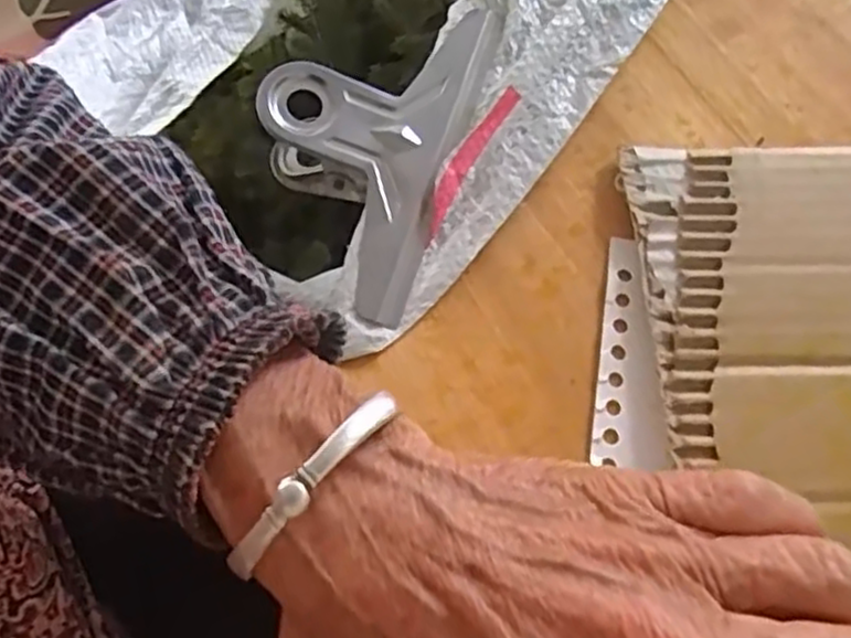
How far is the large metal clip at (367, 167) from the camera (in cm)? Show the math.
Opposite edges: (480, 8), (375, 328)
Real size ≈ 12.0 cm
Size in the image = √((480 − 375)² + (328 − 8)²) = 337 px
Focal length ≈ 790 px
Depth = focal length × real size / size in the image = 790 × 12.0 / 337 = 28.1 cm
